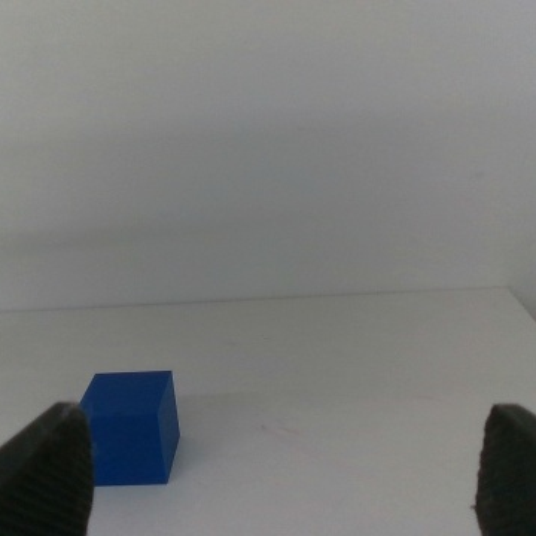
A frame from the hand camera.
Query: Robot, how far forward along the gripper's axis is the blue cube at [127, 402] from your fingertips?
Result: 25.2 cm
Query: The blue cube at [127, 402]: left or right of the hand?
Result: left
